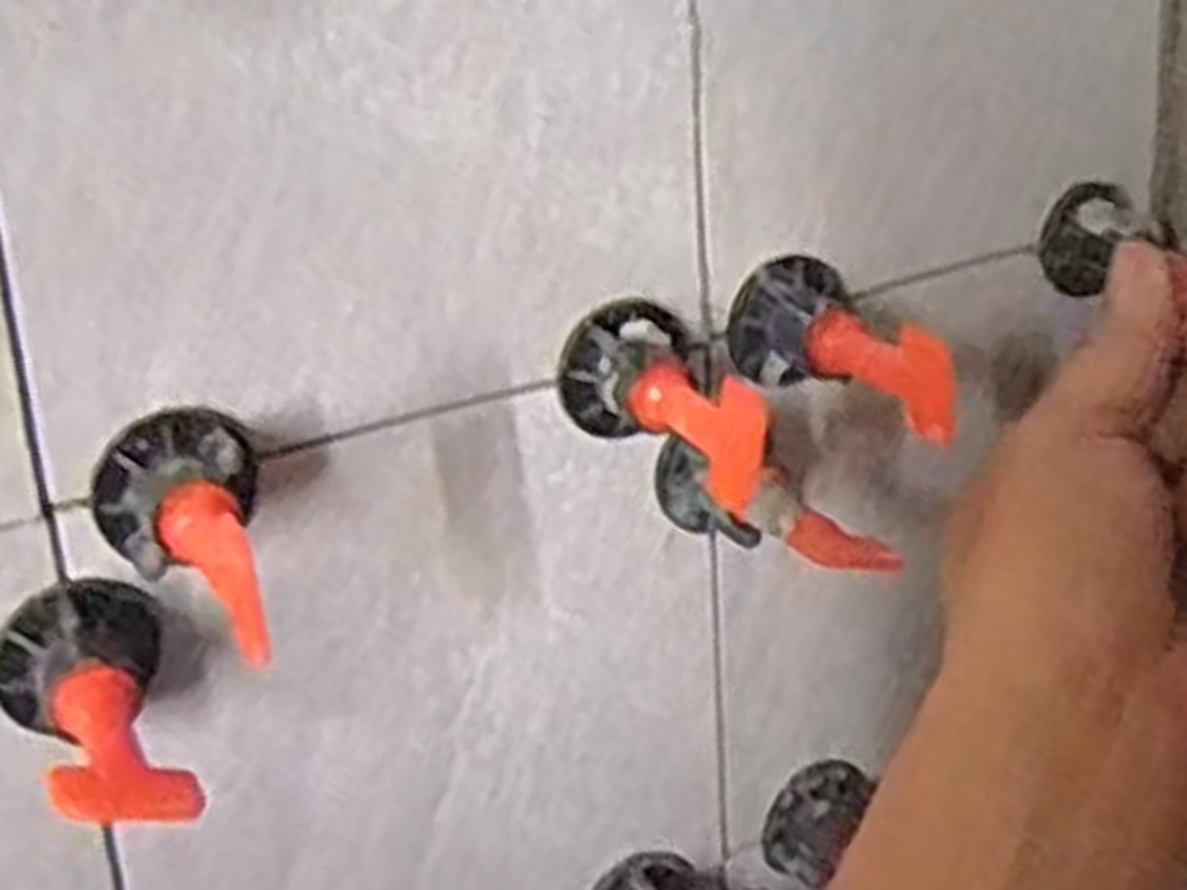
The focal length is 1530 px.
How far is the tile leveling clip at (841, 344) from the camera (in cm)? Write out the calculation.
Edge pixels: (730, 304), (958, 379)
Actual span: about 5.5 cm
Apparent span = sqrt((958 - 730)^2 + (379 - 304)^2) = 240 px
Depth = focal length * actual span / apparent span = 1530 * 5.5 / 240 = 35.1 cm
